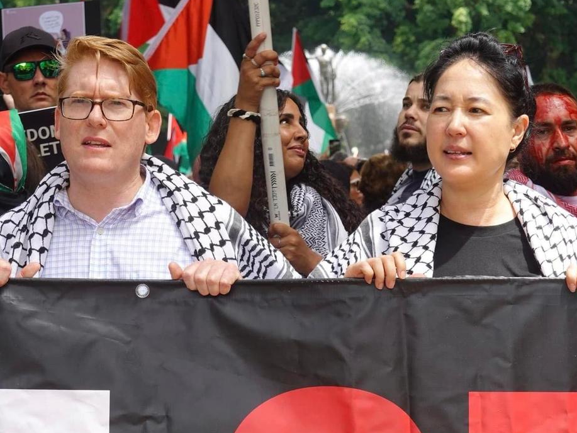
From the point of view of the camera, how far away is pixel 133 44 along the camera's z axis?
5.23 m

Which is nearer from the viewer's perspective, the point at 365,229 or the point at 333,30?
the point at 365,229

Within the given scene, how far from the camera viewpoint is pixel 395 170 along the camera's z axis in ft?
18.2

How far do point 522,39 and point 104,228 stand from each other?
74.6 ft

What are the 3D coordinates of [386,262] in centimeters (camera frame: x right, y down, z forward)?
(24, 11, 238)

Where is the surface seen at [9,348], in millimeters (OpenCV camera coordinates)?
(-715, 338, 2455)

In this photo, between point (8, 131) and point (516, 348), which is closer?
point (516, 348)

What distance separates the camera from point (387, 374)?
240 centimetres

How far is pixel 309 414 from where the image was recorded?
7.86 ft

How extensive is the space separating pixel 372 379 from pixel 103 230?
902 millimetres

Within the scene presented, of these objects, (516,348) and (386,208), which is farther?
(386,208)

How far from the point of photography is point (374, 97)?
30.5m

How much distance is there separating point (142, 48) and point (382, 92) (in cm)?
2502

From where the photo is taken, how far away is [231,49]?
15.0 feet

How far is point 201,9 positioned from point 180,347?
255cm

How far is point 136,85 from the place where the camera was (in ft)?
9.07

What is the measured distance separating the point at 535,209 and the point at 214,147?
5.23ft

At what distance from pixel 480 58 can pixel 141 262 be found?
115cm

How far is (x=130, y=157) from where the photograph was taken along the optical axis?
2.75 meters

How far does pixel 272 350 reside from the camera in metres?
2.43

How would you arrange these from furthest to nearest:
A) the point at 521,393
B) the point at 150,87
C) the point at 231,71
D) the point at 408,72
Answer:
the point at 408,72 → the point at 231,71 → the point at 150,87 → the point at 521,393

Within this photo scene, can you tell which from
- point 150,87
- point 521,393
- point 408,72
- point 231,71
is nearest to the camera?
point 521,393

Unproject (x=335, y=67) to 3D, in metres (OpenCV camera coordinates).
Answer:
(1.37, -4.38, 28.05)
